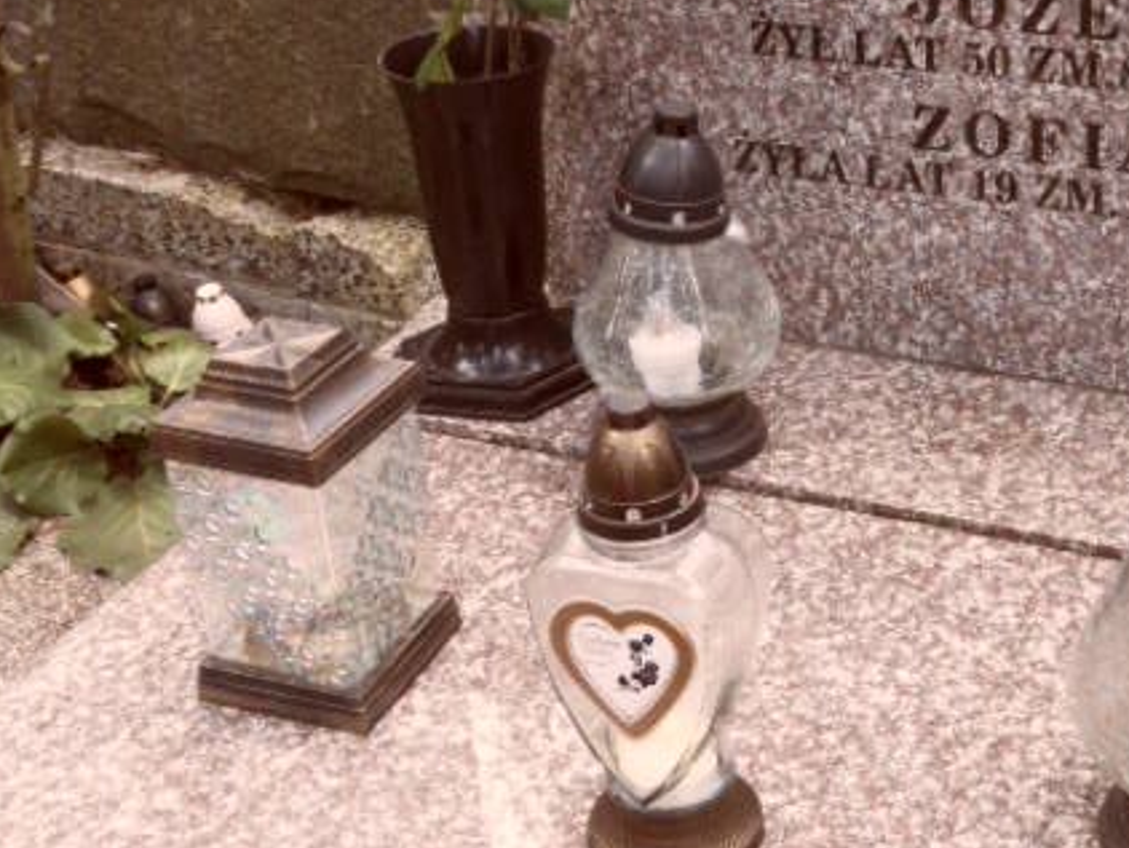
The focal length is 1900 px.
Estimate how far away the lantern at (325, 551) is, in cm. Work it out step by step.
Edge pixels: (272, 318), (343, 732)
Real span ≈ 26.2 cm
Apparent span = √((343 − 272)² + (732 − 318)²) = 420 px
Depth = focal length × real span / apparent span = 1900 × 26.2 / 420 = 118.5 cm
